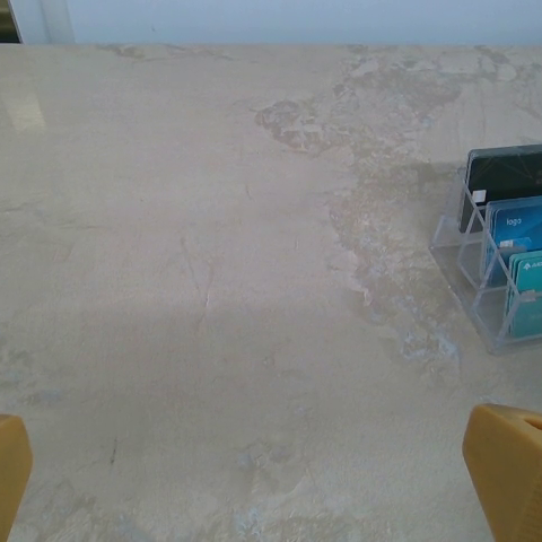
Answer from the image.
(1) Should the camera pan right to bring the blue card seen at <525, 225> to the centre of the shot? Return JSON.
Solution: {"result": "yes"}
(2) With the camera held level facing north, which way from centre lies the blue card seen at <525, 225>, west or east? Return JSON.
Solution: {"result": "east"}
